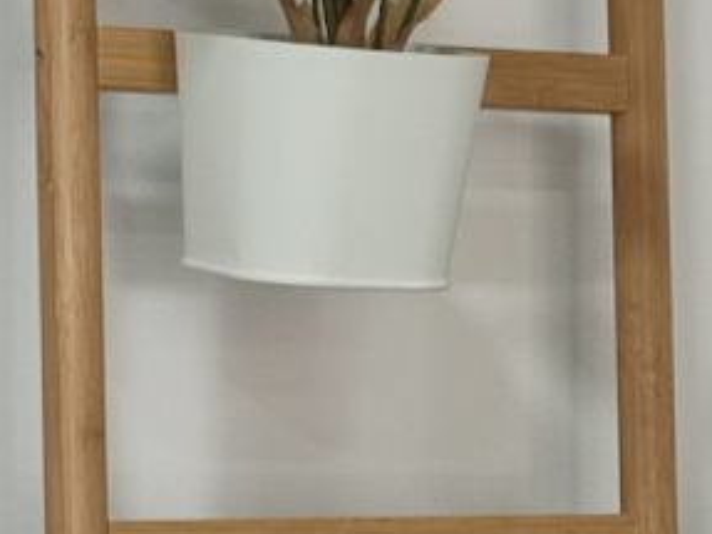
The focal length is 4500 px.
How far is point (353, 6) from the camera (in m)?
2.236
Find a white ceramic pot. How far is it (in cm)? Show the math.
Position in the image: (326, 160)
Opposite edges: (179, 145), (465, 172)
Size in pixels = sqrt((465 - 179)^2 + (172 - 145)^2) = 287 px
Actual size: about 13.9 cm
Distance = focal length * actual size / size in pixels = 4500 * 13.9 / 287 = 217.9 cm
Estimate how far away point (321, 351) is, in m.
2.403
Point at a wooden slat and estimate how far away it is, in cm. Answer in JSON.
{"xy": [641, 249], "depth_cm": 239.7}
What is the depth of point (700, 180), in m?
2.541
